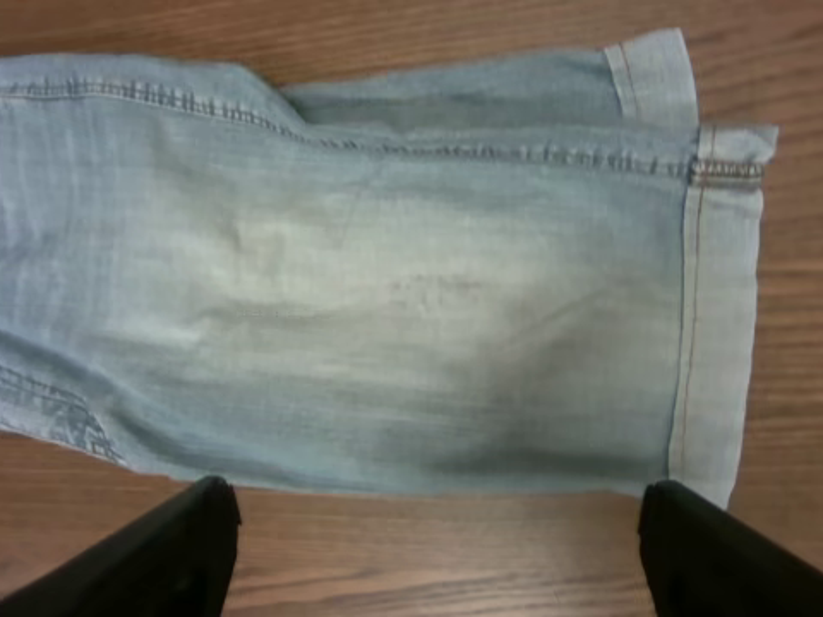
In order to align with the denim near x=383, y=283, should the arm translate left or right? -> Left.
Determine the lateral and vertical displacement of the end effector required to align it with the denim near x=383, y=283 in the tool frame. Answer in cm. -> 3.0 cm left / 4.1 cm down.
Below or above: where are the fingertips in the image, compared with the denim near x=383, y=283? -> Below.
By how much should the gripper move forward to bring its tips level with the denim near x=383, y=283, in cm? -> About 20.3 cm.
